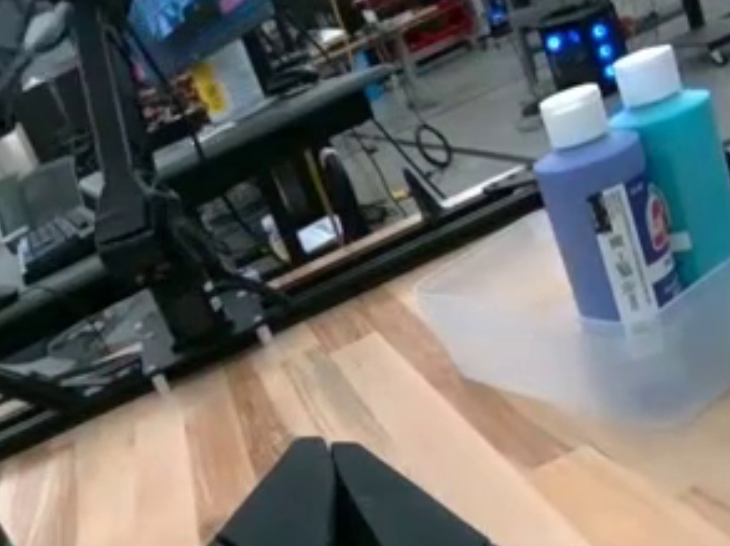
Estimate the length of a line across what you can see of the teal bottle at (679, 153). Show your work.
Real span ≈ 11.2 cm
Endpoints: (636, 52), (726, 260)
Span in pixels = √((726 - 636)² + (260 - 52)²) = 227 px
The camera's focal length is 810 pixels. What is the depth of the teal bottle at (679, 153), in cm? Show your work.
Distance = focal length · real span / span in pixels = 810 · 11.2 / 227 = 40.0 cm
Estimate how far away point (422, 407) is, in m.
0.52
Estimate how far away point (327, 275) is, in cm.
82.3
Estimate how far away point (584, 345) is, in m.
0.40
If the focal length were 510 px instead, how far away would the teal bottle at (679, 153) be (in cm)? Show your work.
Distance = focal length · real span / span in pixels = 510 · 11.2 / 227 = 25.2 cm
